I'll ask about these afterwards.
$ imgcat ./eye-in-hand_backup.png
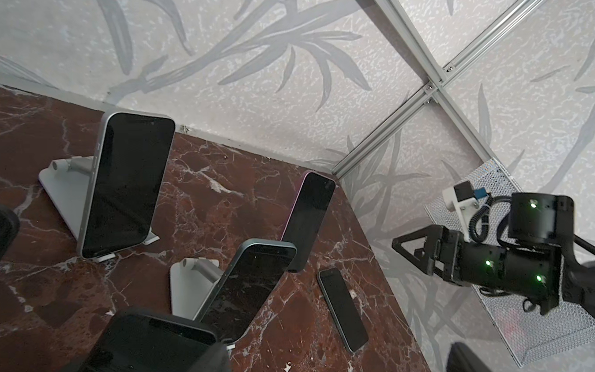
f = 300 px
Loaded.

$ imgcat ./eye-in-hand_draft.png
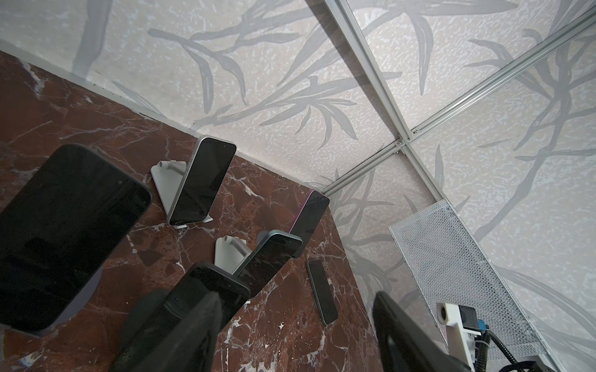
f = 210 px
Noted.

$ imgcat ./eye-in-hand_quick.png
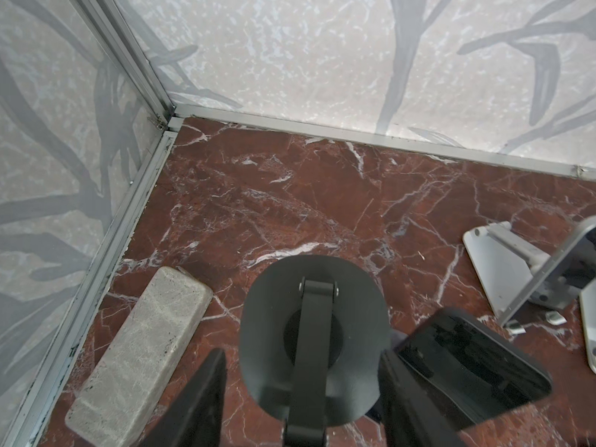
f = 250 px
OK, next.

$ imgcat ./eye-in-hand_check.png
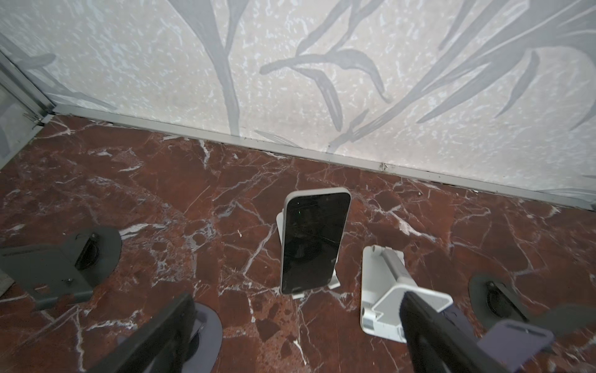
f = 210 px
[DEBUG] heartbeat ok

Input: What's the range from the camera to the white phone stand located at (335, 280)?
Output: Approximately 292 mm.
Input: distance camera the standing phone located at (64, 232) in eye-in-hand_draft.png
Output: Approximately 167 mm.
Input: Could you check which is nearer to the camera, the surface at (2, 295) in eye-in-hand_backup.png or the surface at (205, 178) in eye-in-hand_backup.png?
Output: The surface at (2, 295) in eye-in-hand_backup.png.
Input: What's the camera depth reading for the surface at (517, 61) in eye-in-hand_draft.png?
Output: Approximately 628 mm.
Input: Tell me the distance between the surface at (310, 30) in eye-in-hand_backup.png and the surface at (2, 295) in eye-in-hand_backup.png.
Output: Approximately 508 mm.
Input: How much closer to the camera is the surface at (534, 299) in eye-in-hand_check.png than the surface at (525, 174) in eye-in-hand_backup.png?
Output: 285 mm.
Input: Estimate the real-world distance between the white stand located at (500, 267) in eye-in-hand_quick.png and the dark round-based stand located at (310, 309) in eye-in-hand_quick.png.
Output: Approximately 309 mm.
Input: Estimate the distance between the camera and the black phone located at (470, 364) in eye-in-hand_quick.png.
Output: Approximately 159 mm.
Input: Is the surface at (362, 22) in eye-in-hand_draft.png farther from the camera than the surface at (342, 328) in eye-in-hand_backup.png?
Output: No.
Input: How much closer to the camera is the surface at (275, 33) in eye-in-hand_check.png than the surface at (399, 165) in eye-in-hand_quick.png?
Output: 98 mm.
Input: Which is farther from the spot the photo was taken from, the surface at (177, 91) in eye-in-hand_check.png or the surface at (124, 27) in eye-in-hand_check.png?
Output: The surface at (177, 91) in eye-in-hand_check.png.
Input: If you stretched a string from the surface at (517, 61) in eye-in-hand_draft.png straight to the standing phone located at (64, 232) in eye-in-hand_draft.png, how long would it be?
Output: Approximately 1040 mm.
